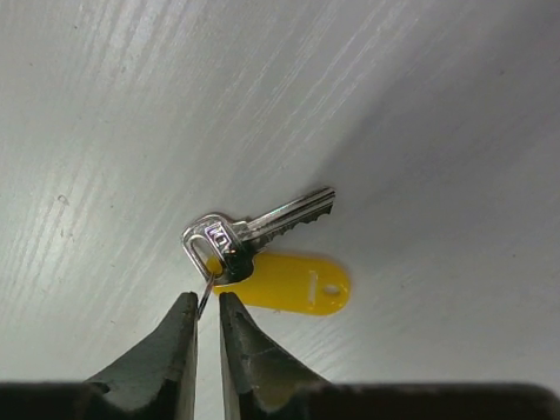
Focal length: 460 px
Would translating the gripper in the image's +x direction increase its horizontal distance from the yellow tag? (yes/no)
no

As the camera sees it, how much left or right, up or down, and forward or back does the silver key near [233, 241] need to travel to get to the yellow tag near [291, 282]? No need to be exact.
right by 2 centimetres, down by 1 centimetre, forward by 0 centimetres

